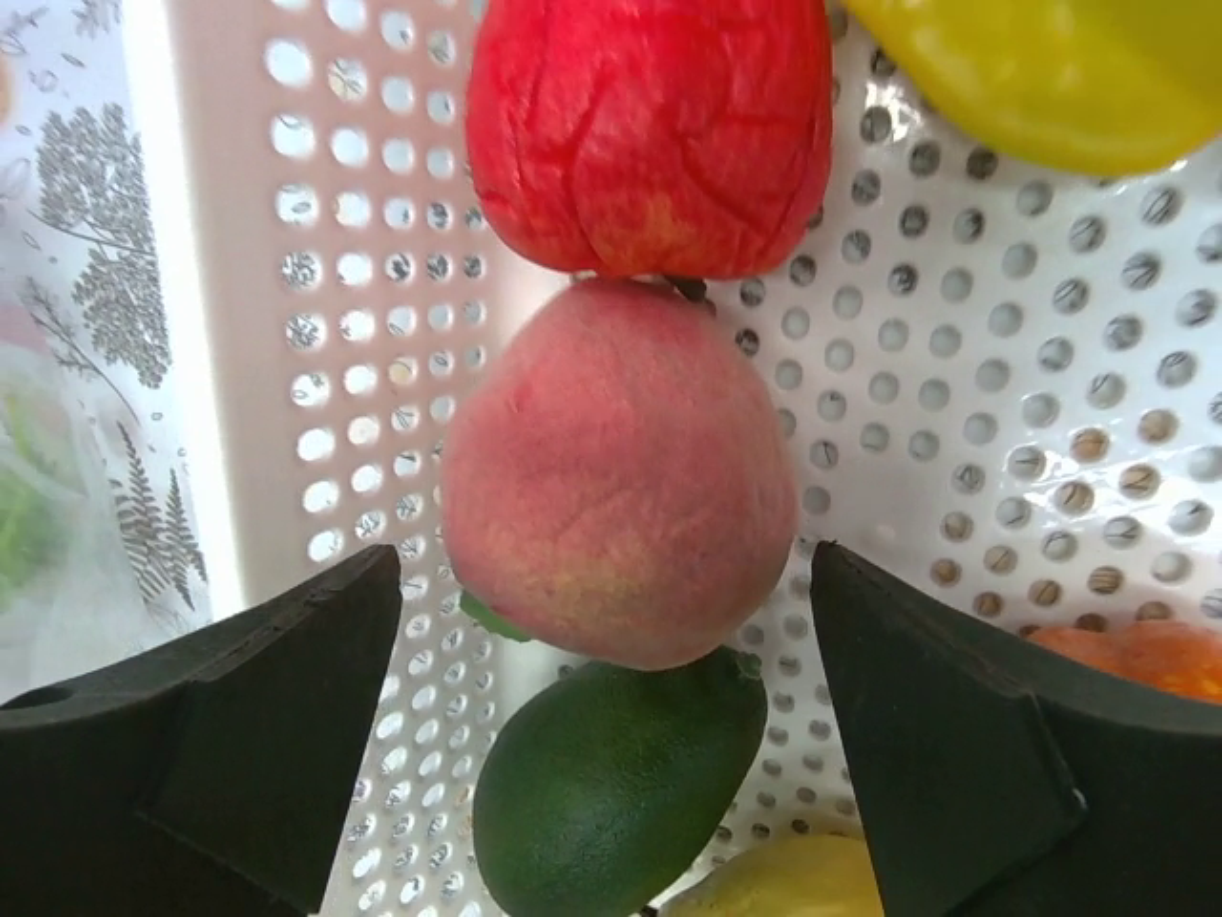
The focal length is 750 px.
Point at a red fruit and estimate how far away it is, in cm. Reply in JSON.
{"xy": [652, 134], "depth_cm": 10.7}
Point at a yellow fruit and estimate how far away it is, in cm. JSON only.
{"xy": [804, 874], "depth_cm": 17.9}
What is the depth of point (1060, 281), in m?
0.147
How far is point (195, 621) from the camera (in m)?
0.301
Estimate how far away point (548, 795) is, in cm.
18.0
